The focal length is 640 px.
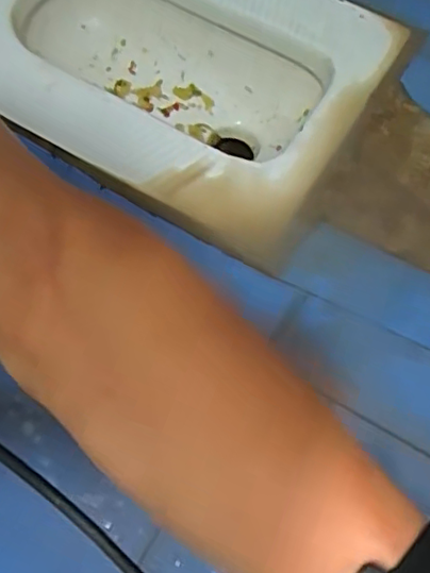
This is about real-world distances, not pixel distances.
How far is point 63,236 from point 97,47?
82.4 cm

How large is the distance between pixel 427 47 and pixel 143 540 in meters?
0.74

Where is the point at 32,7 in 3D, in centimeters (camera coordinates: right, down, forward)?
(-28.2, -43.0, 95.9)

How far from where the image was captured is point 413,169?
2.488 ft

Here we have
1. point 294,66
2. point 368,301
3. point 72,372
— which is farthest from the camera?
point 294,66

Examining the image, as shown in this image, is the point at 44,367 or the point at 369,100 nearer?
the point at 44,367

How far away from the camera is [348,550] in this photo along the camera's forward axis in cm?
20.7

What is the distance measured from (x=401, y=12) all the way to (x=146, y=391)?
857 millimetres

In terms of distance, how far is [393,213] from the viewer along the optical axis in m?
0.73

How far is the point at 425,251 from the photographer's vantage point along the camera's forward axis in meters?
0.70

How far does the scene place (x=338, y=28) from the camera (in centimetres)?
85.1

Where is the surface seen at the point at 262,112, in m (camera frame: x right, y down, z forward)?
(0.071, -0.260, 0.937)

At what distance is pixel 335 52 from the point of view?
0.83 metres

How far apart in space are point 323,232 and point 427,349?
0.17 m

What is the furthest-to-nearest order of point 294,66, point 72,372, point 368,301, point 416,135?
point 294,66, point 416,135, point 368,301, point 72,372

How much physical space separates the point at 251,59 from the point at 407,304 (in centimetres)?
45.7

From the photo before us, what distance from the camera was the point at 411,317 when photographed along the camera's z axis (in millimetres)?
669

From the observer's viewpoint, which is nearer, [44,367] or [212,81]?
[44,367]

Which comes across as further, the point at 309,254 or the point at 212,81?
the point at 212,81

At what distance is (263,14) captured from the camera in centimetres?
88.9

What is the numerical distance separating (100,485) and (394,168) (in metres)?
0.48

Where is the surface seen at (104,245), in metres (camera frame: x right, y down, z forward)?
(-0.043, -0.016, 0.250)

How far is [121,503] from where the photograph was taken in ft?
1.88
